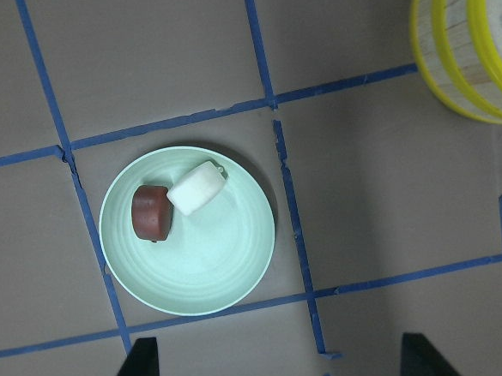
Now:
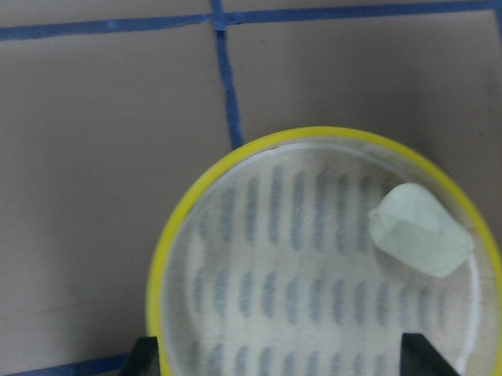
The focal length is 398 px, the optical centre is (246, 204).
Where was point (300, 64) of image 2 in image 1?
out of view
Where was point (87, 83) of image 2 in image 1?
out of view
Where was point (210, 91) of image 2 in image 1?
out of view
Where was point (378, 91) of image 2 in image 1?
out of view
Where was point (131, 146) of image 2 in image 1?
out of view
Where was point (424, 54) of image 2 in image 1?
out of view
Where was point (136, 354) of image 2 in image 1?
on the gripper
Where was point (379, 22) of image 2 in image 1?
out of view
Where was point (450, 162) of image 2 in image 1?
out of view
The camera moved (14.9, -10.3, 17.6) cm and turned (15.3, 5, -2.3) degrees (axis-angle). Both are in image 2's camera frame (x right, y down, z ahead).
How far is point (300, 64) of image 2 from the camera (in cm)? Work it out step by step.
Match in image 1: out of view, so can't triangulate
Depth by eye ≈ 30.5 cm
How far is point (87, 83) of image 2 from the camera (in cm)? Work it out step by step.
Match in image 1: out of view, so can't triangulate
Depth by eye ≈ 29.3 cm
